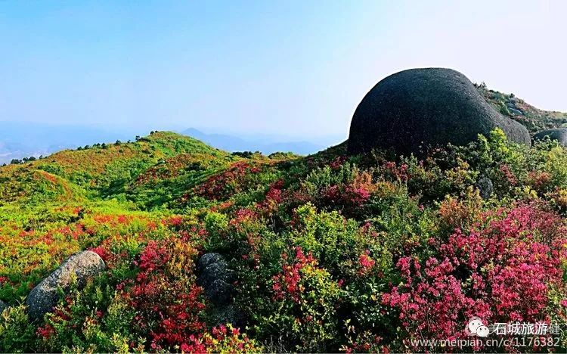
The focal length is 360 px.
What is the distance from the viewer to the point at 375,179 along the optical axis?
13.3 metres

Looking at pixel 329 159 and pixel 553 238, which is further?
pixel 329 159

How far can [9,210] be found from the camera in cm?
2291

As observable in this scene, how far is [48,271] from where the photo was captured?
11664 millimetres

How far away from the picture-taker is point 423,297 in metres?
6.06

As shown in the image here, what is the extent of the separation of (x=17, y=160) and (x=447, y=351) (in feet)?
186

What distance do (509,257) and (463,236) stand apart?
0.91 m

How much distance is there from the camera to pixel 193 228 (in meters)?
12.2

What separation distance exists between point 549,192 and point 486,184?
5.39 ft

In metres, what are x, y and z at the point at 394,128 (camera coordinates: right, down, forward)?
(4.99, -2.16, 16.00)

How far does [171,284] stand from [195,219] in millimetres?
6351

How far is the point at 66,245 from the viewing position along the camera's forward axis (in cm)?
1412

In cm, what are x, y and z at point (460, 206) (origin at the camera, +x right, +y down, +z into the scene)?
(425, 70, 854)

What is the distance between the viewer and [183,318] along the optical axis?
711cm

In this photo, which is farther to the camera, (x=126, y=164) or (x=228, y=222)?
(x=126, y=164)

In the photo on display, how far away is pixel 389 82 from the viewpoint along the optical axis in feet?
60.0

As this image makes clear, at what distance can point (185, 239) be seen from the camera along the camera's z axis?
1066 centimetres

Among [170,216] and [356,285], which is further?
[170,216]

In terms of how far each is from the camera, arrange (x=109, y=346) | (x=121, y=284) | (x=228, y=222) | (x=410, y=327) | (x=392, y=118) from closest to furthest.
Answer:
(x=410, y=327) < (x=109, y=346) < (x=121, y=284) < (x=228, y=222) < (x=392, y=118)

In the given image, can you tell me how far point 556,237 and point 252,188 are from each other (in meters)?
16.8

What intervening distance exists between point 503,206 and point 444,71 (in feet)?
36.1

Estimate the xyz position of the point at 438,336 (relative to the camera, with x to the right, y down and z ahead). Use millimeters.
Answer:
(2316, 2372, 5293)

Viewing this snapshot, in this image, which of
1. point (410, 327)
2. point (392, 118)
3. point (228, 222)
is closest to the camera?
point (410, 327)
